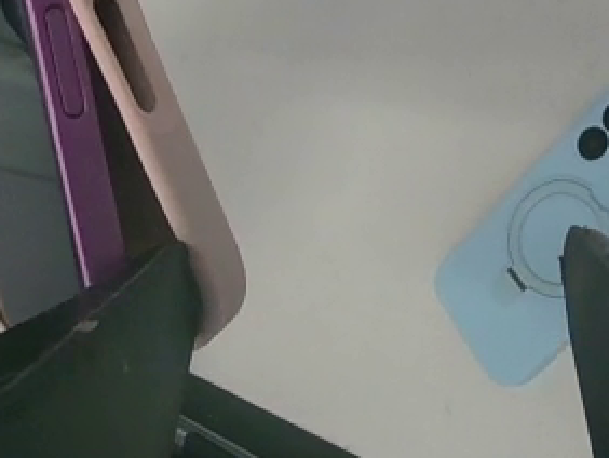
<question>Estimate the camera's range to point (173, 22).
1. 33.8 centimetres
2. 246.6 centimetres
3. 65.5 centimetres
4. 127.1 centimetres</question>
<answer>3.</answer>
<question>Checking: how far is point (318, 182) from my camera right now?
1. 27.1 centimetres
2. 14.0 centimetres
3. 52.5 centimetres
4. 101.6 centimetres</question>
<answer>3.</answer>
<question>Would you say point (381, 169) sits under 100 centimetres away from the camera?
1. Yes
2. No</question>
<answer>1.</answer>
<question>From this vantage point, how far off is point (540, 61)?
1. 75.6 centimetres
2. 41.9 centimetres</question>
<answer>2.</answer>
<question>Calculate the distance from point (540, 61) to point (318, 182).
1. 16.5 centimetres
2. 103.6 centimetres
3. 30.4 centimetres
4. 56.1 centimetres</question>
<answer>1.</answer>
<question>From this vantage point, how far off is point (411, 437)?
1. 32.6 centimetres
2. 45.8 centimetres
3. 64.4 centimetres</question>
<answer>2.</answer>
